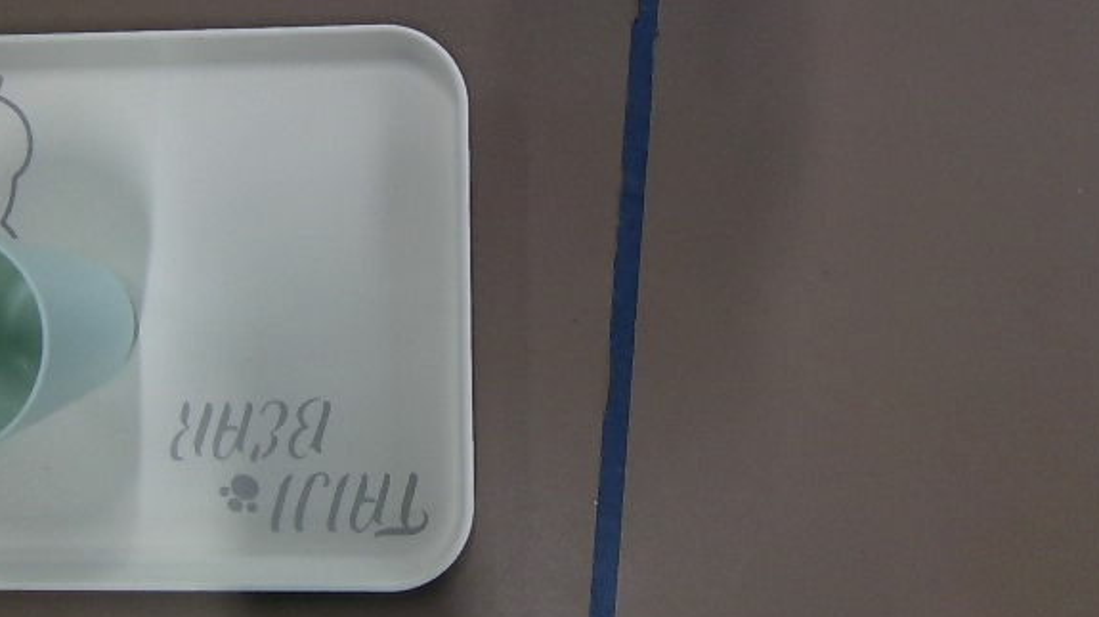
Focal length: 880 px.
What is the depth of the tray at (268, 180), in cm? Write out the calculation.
Real size ≈ 22.3 cm
Edges: (187, 33), (187, 589)
Size in pixels = 589 - 33 = 556 px
Depth = focal length × real size / size in pixels = 880 × 22.3 / 556 = 35.3 cm
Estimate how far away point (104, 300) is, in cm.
33.5
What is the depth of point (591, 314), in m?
0.35
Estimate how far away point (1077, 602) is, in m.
0.34
